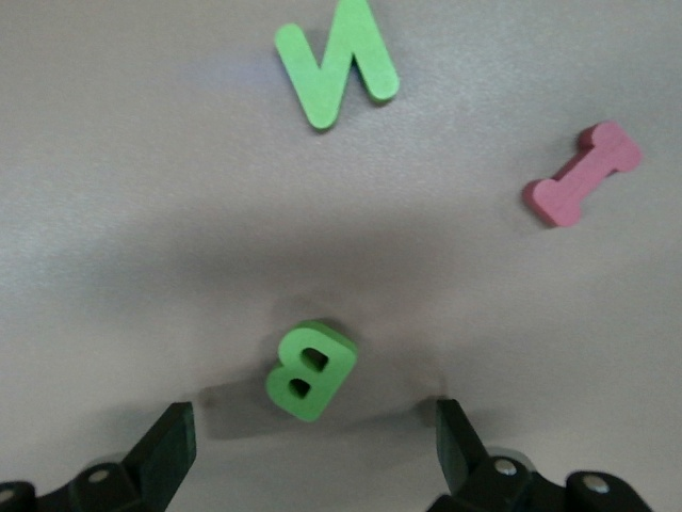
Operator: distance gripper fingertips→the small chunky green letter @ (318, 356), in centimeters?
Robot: 3.2
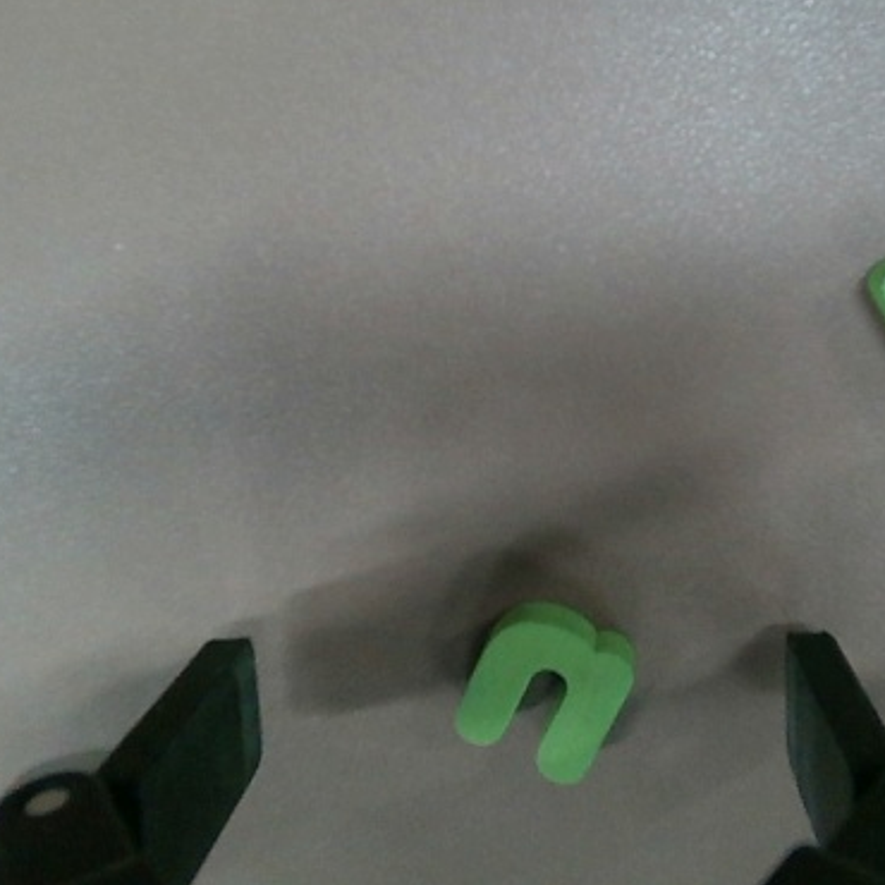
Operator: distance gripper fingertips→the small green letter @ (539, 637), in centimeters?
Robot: 2.2
